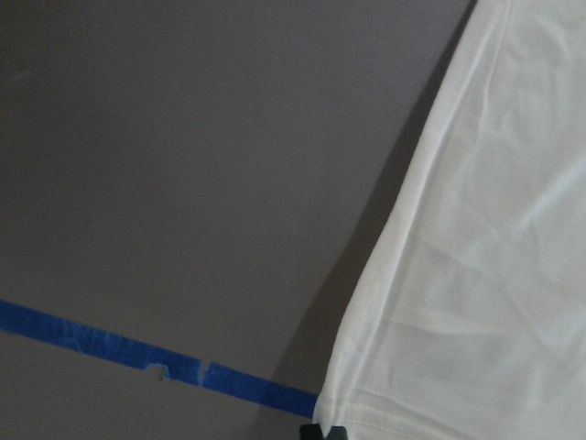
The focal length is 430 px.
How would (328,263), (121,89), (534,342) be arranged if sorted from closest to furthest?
(121,89), (328,263), (534,342)

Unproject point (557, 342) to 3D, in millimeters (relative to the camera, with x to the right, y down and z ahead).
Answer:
(126, 57, 203)

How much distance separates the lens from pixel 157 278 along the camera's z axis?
0.162 m

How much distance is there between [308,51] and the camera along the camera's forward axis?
0.529 ft

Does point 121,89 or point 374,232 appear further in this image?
point 374,232

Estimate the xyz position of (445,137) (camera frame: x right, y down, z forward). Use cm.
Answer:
(6.5, -3.6, 18.3)

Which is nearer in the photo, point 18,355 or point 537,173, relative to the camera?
point 18,355

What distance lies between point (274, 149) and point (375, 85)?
48mm

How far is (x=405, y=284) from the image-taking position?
0.612 ft

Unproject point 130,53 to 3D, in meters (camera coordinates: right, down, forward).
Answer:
(-0.058, -0.060, 0.151)

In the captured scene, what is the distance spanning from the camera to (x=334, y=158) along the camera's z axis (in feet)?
0.554

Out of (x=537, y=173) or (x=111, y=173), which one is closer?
(x=111, y=173)

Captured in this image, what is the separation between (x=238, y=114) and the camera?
0.526ft

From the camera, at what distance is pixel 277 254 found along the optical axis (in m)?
0.170

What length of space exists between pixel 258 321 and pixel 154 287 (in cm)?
4.3

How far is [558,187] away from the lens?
0.195 m

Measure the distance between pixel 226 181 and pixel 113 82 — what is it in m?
0.053

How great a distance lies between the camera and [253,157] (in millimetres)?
164

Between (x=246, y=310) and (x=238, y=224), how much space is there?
0.114 feet

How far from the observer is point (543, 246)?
0.197 meters

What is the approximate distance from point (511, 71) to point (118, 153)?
169mm

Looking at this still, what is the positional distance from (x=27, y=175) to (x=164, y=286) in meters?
0.062

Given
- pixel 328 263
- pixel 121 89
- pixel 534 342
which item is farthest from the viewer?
pixel 534 342
